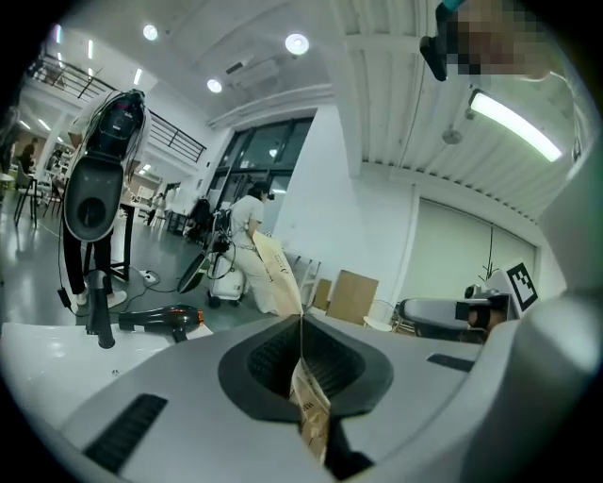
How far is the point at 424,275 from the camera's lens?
1863 millimetres

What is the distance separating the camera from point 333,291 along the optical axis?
2.231 meters

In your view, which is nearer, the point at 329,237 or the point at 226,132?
the point at 329,237

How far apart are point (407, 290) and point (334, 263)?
129.1 cm

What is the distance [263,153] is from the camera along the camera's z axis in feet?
12.989

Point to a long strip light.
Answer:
[513, 122]

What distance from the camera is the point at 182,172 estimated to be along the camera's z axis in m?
4.322

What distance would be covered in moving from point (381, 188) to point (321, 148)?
1.545 metres

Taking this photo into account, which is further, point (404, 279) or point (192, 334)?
point (404, 279)

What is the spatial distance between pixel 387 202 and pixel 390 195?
0.137m

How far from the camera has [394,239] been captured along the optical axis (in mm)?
2041

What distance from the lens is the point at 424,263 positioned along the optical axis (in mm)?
1895

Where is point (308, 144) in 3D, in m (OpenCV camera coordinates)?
(0.183, -2.254, 2.907)

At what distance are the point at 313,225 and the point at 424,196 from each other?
214.5cm

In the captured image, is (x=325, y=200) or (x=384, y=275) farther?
(x=325, y=200)

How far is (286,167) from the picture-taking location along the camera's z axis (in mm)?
3330

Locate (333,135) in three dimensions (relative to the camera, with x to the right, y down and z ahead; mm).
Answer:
(725, -2396, 2705)

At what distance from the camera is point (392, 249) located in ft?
6.662
